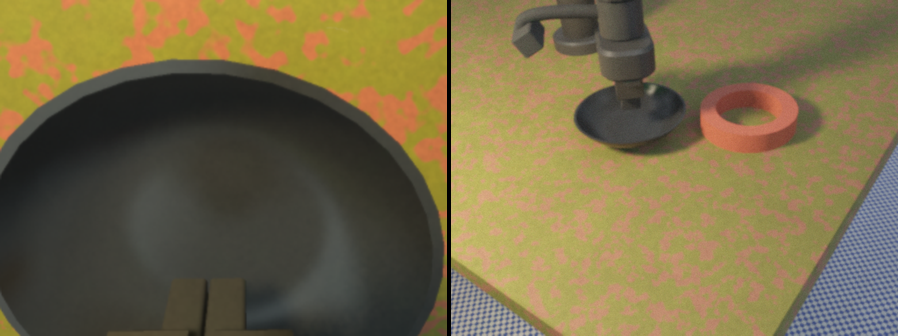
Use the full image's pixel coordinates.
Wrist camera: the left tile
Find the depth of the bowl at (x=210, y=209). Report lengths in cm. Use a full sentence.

In camera coordinates, the bowl at (x=210, y=209) has a depth of 13.3 cm.

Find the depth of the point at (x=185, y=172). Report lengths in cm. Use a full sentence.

In camera coordinates, the point at (x=185, y=172) has a depth of 12.7 cm.

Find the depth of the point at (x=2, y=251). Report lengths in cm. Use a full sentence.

In camera coordinates, the point at (x=2, y=251) has a depth of 12.1 cm.

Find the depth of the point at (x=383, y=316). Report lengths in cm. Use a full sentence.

In camera coordinates, the point at (x=383, y=316) has a depth of 12.8 cm.

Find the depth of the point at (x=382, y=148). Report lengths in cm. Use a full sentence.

In camera coordinates, the point at (x=382, y=148) has a depth of 9.4 cm.

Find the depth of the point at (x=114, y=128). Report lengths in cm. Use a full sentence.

In camera coordinates, the point at (x=114, y=128) has a depth of 11.3 cm.

